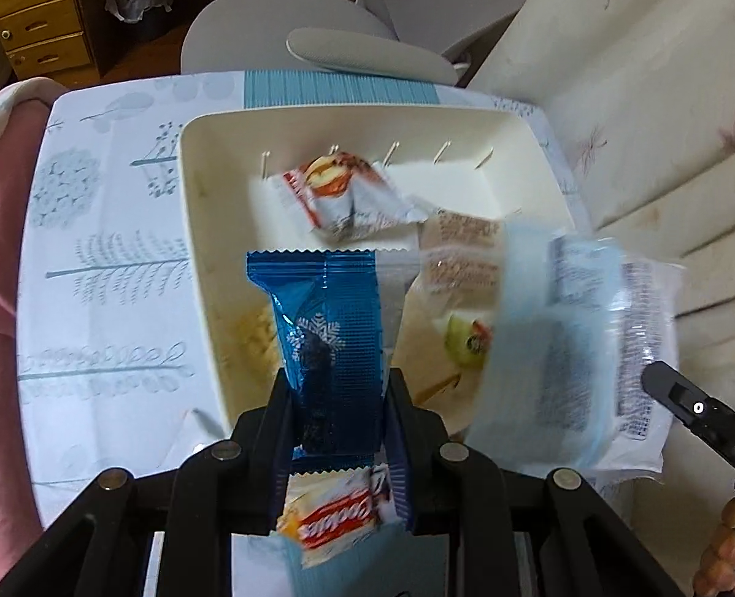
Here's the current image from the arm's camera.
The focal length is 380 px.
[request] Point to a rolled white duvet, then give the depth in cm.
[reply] not visible
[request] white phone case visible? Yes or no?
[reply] no
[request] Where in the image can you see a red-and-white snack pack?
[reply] (342, 195)
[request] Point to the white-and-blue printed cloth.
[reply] (103, 238)
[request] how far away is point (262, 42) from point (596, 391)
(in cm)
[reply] 75.9
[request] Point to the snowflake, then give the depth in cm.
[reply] (328, 329), 10.2 cm
